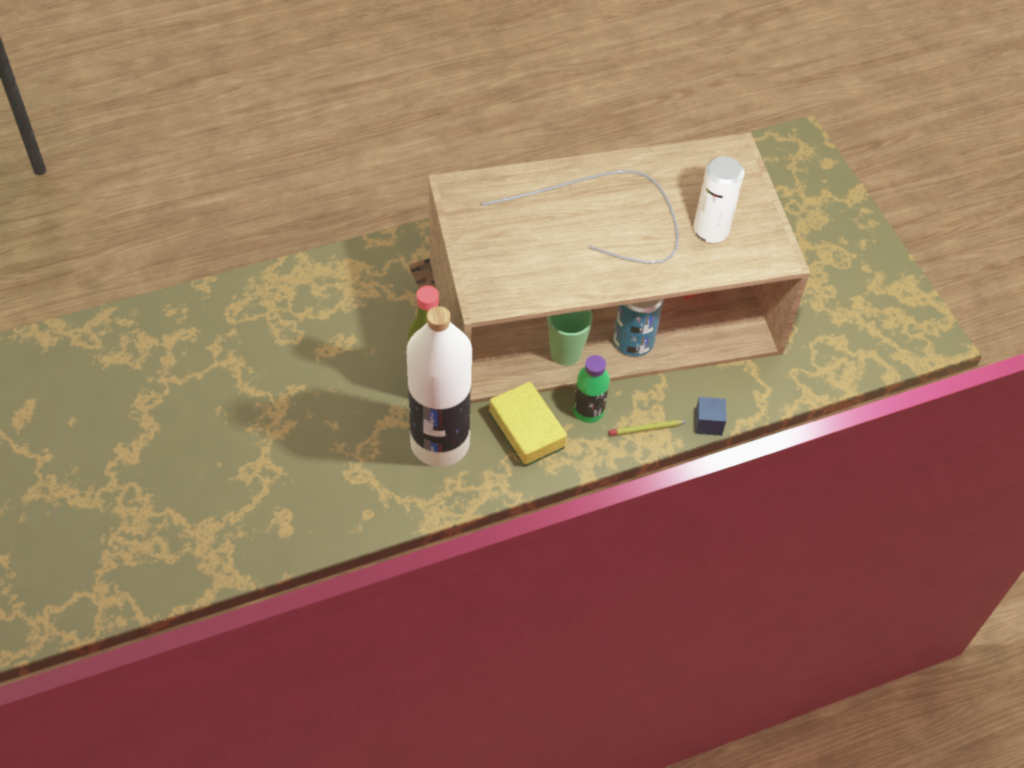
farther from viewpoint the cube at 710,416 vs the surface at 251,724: the cube at 710,416
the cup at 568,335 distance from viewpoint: 6.8 feet
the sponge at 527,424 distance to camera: 6.8 feet
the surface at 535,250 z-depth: 6.7 feet
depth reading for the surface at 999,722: 8.2 feet
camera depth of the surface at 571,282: 6.6 feet
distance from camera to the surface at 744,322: 7.3 feet
